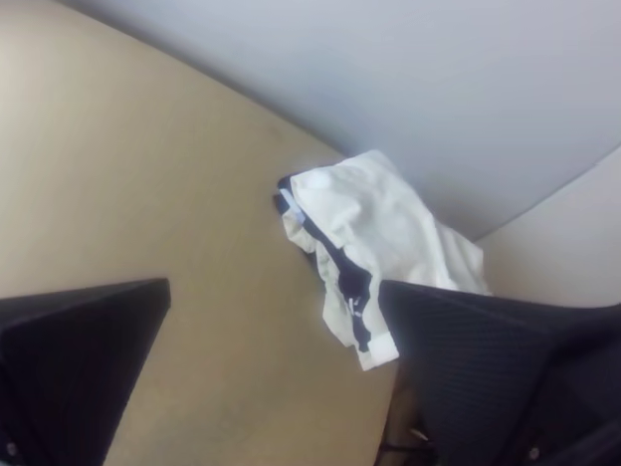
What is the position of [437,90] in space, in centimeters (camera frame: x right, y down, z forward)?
(24.0, -25.7, 56.2)

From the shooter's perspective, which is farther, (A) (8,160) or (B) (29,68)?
(B) (29,68)

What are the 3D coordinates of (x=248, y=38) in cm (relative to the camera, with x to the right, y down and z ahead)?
(-11.0, -35.9, 55.1)

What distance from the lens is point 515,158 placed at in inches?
25.04

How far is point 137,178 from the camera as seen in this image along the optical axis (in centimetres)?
39.6

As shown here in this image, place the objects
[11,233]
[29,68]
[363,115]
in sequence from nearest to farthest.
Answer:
[11,233] < [29,68] < [363,115]

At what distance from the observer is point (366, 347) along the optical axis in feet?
1.330

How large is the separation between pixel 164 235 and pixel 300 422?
28.5 centimetres

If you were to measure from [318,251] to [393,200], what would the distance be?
0.122 meters

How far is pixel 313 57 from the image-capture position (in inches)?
22.22

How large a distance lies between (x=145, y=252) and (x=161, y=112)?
22.2 cm

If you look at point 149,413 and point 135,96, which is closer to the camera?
point 149,413

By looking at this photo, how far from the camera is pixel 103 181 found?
1.209 ft

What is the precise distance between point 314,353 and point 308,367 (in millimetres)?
21

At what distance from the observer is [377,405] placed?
43.9cm

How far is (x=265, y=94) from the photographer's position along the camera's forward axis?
0.652 meters

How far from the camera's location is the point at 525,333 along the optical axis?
5.0 cm

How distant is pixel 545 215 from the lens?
0.701 metres

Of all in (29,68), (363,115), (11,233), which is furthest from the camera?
(363,115)

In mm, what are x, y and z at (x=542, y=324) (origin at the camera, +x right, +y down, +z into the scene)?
(42, 17, 49)

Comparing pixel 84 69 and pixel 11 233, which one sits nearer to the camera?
pixel 11 233

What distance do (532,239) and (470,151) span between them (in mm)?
307

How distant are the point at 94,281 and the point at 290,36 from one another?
50.4 cm
